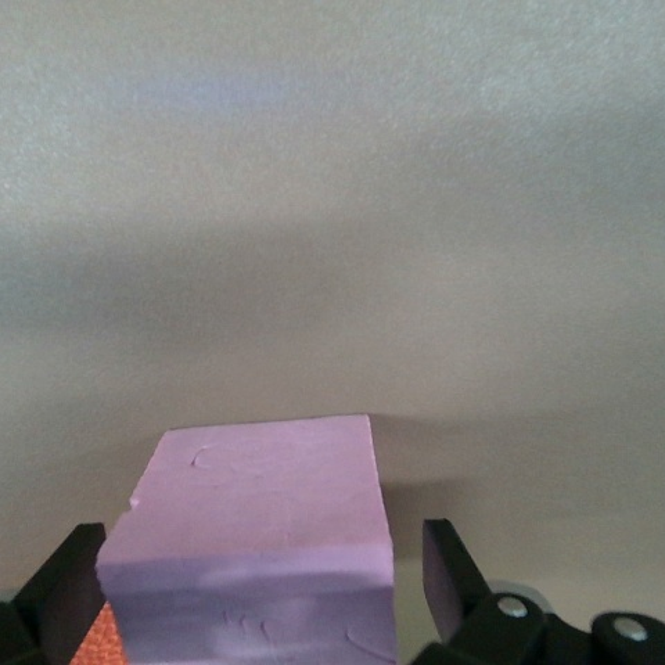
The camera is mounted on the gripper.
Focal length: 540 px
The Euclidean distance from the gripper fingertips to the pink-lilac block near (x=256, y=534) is 48 mm.
